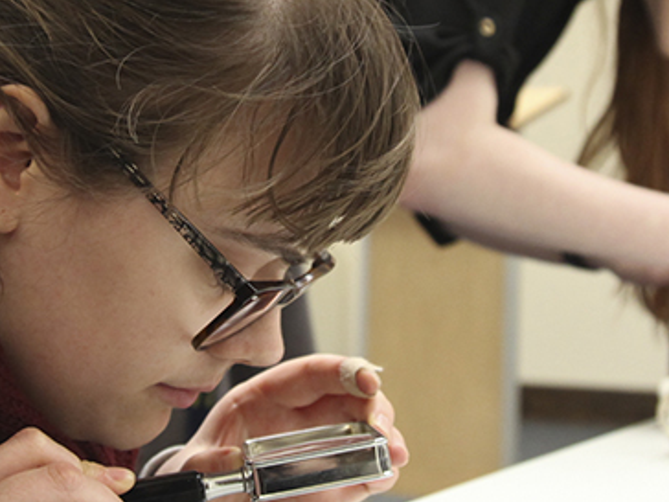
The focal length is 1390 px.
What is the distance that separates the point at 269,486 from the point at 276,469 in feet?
0.03

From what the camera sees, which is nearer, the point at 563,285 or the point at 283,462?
the point at 283,462

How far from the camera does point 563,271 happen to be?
18.2 ft

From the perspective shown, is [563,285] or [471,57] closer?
[471,57]

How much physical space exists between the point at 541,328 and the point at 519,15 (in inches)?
176

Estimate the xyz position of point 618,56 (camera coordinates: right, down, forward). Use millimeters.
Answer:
(331, -228, 1618)

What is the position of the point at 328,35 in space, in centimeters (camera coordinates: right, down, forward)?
(0, -11, 68)

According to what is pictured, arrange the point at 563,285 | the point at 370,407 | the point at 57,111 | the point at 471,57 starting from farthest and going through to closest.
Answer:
1. the point at 563,285
2. the point at 471,57
3. the point at 370,407
4. the point at 57,111

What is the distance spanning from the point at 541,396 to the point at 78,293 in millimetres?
5148

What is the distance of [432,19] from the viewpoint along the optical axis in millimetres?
1216

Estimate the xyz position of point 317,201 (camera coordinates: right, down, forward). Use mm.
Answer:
(-9, -25, 680)

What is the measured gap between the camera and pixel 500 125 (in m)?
1.32

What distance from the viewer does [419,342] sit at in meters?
3.84

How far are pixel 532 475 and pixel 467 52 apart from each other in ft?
1.26

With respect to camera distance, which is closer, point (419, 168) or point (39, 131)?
point (39, 131)

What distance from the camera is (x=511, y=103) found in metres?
1.32

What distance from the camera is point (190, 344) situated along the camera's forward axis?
0.69 meters

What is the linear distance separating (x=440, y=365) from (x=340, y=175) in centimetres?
317

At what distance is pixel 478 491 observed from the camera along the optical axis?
94 cm

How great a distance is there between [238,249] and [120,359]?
3.1 inches

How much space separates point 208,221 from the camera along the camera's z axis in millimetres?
669

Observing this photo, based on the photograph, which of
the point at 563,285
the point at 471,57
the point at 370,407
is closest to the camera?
the point at 370,407

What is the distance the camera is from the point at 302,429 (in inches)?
32.4
